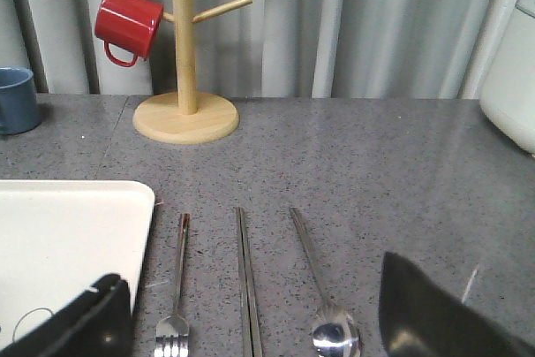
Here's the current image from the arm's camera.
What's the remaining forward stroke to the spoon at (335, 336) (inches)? ~6.8 in.
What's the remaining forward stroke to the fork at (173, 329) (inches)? ~6.6 in.
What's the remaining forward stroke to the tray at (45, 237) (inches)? ~10.6 in.
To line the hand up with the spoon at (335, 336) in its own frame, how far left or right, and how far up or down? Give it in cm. Right: 6.1 cm, down: 15.5 cm.
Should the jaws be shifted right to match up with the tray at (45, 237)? No.
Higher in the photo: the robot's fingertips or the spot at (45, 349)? The robot's fingertips.
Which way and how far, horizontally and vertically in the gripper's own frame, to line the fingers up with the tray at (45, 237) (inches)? Left: 7.8 in, down: 4.8 in.
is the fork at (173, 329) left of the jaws Yes.
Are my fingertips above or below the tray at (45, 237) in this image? Below.
